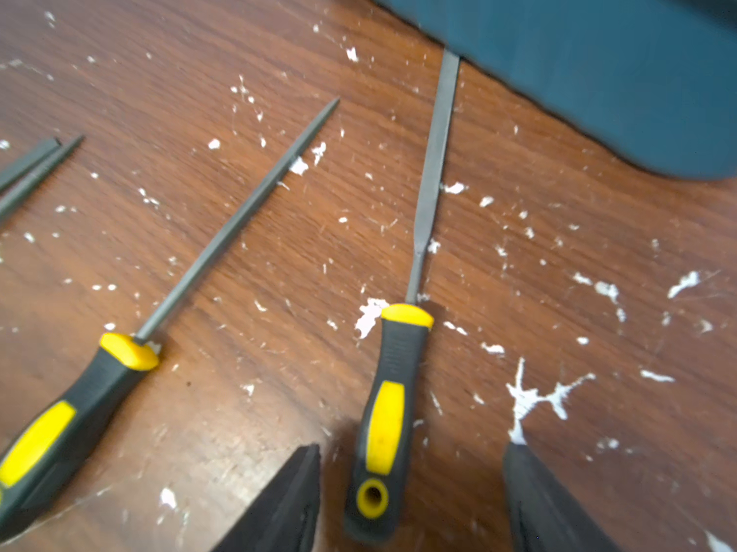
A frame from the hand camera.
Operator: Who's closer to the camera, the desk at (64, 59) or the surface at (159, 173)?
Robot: the surface at (159, 173)
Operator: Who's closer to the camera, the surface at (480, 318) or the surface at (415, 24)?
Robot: the surface at (480, 318)
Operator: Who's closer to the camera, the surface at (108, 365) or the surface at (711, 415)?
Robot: the surface at (711, 415)
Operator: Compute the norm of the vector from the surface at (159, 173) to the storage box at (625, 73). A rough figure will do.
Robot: about 179 mm
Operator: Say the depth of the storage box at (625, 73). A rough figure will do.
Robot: about 95 mm
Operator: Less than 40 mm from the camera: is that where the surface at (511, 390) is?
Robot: no
